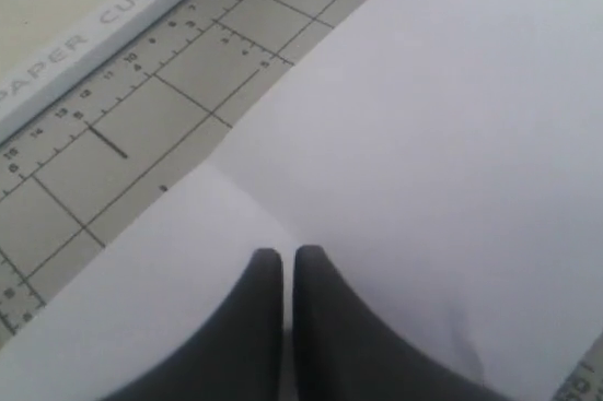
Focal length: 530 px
What two moves in the plane perpendicular to the gripper's axis would put the TCP in line with the paper at <451, 144>? (Unit: centimetres) Digits only. Count right and down as positive.

+4.7, -2.3

In this picture, how far from the camera is the paper at <451, 144>? (Unit: centimetres) Digits only.

14.6

